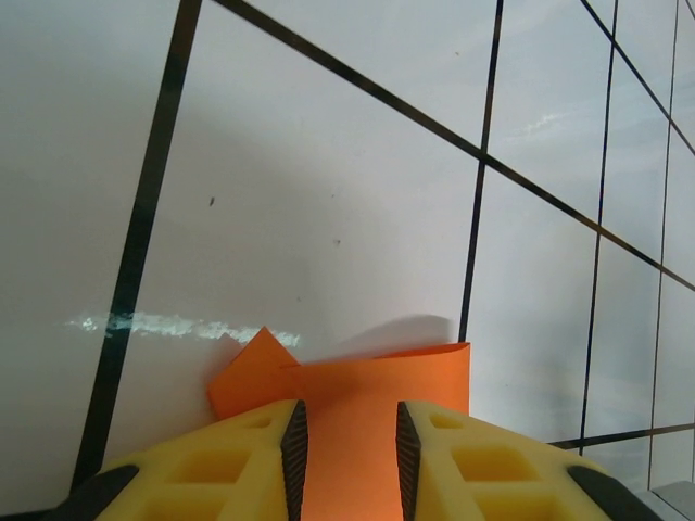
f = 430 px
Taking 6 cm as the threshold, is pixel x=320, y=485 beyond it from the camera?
yes

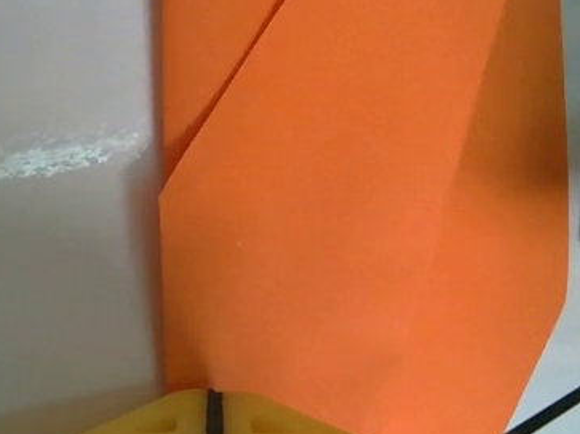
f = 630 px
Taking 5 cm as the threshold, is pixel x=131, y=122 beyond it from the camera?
yes

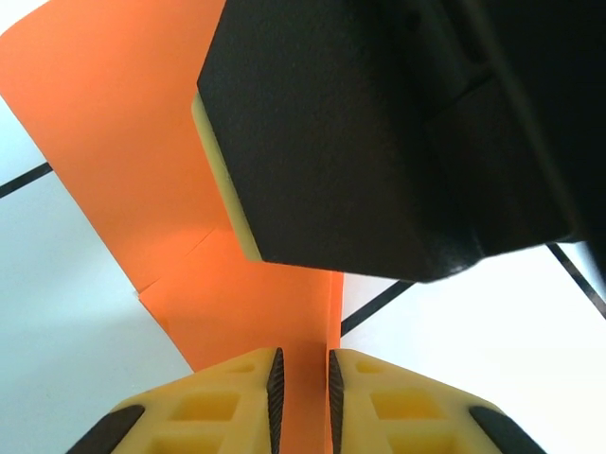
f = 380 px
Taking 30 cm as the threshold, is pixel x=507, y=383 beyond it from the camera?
no

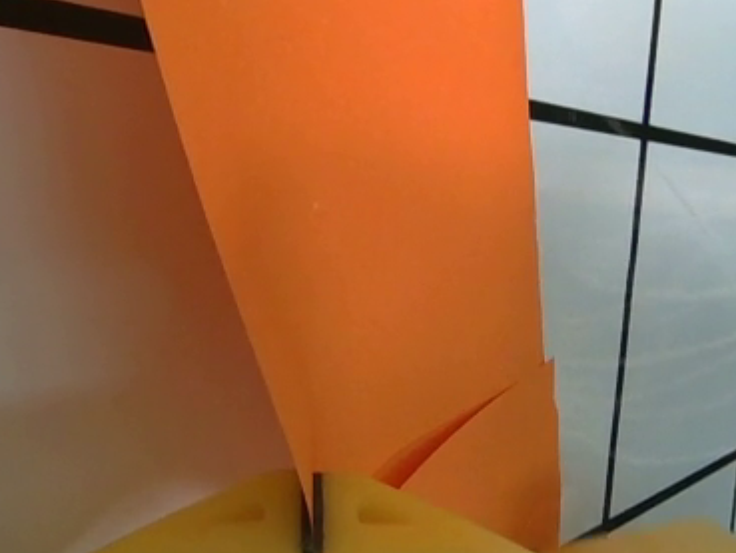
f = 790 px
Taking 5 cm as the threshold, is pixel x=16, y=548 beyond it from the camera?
yes

